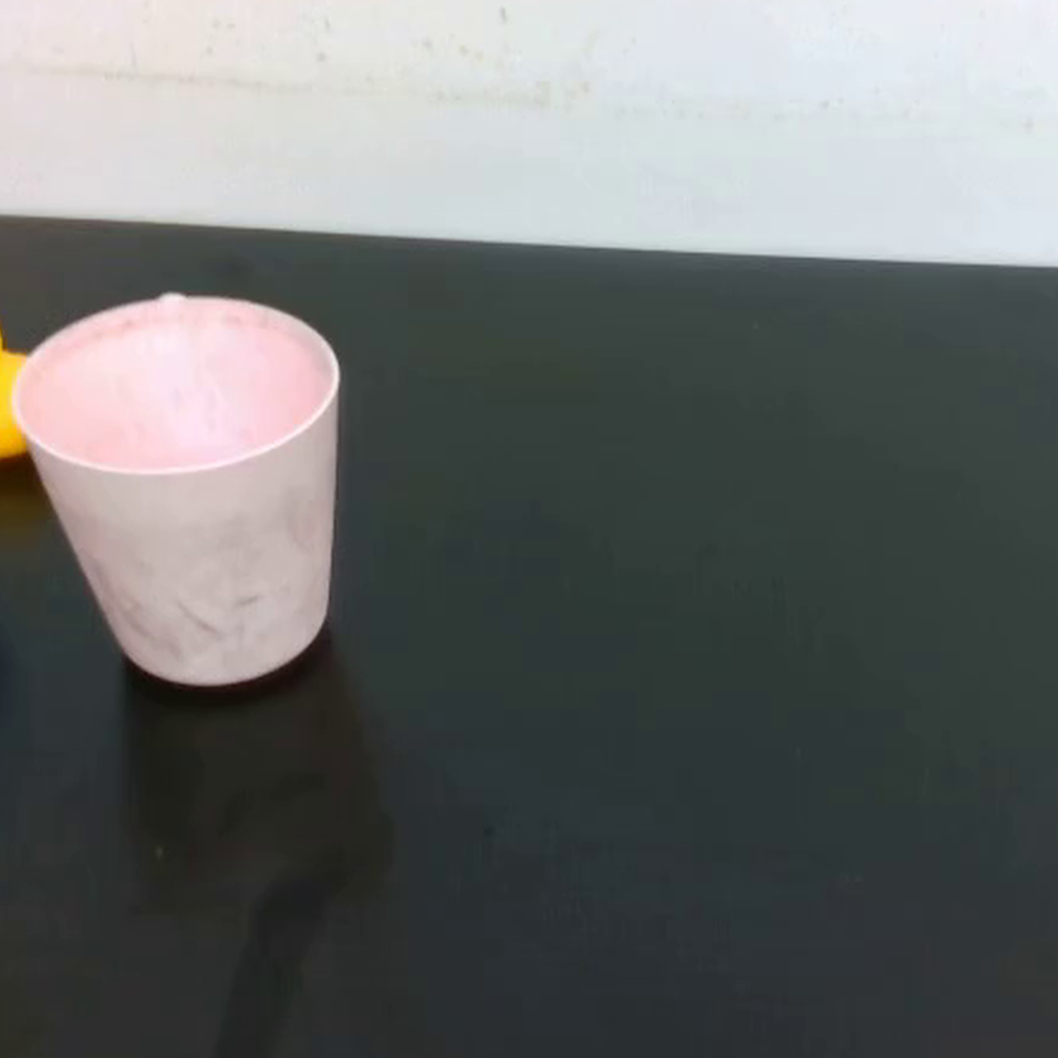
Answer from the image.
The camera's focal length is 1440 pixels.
Measure the pink cup seen at (x=194, y=492) for me, longest side.
A) 367 mm
B) 203 mm
C) 112 mm
D) 665 mm
C)
